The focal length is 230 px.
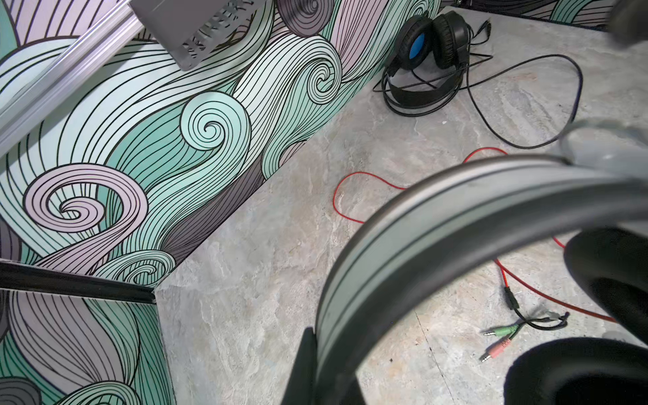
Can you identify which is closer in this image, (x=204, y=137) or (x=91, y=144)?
(x=91, y=144)

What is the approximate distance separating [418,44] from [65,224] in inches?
33.38

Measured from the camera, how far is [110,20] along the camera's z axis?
12.43 inches

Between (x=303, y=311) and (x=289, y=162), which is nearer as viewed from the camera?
(x=303, y=311)

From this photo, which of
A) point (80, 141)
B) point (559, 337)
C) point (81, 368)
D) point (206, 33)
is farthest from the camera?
point (81, 368)

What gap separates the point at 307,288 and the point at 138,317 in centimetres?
48.0

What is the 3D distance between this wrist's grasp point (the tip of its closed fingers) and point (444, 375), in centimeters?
35.3

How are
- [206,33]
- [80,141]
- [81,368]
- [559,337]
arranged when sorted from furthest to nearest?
[81,368] → [80,141] → [559,337] → [206,33]

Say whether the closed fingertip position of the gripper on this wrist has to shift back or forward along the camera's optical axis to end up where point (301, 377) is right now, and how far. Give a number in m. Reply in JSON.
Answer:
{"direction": "back", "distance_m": 0.025}

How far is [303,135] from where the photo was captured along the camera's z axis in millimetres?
646

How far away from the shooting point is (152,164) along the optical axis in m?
0.478

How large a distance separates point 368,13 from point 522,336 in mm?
676

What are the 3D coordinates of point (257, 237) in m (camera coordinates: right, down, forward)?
(-0.154, 0.068, 0.566)

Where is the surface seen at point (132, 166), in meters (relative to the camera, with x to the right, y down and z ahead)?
(-0.377, -0.080, 0.459)

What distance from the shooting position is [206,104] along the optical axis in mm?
472

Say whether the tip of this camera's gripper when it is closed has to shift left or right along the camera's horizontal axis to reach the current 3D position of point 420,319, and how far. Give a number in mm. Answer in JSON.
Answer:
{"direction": "right", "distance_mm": 167}

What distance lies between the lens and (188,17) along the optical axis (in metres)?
0.261

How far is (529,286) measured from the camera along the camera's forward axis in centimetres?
34.0

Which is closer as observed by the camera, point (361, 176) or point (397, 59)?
point (361, 176)

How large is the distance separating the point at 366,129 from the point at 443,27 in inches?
9.75

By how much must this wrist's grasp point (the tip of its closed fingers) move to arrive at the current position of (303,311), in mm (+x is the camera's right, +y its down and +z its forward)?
(-30, 140, 356)

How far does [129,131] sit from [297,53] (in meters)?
0.374

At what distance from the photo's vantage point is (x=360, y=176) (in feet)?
1.729

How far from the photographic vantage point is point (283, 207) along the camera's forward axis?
0.573 m

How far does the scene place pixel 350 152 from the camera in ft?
1.861

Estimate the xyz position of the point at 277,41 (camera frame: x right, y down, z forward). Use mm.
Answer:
(-88, -329, 479)

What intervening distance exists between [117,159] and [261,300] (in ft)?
1.264
